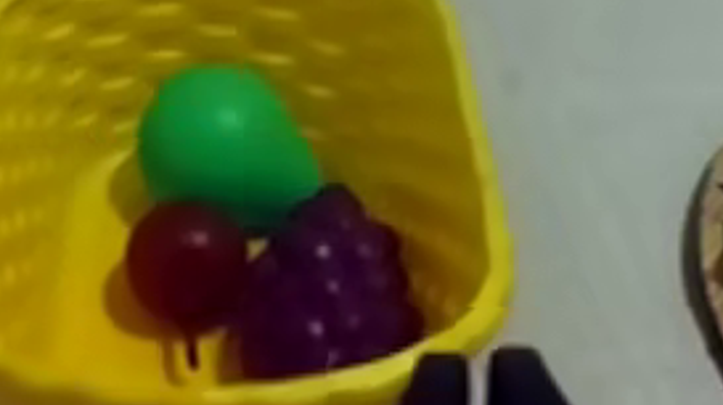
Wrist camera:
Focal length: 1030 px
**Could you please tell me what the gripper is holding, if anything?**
The gripper doesn't appear to be holding anything.

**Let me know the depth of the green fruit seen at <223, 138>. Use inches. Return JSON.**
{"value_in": 15.9}

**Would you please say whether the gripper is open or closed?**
The gripper looks slightly open, with a narrow gap between its dark fingertips.

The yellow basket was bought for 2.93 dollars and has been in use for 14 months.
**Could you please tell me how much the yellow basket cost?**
The yellow basket cost 2.93 dollars.

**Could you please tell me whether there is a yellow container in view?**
Yes, there is.

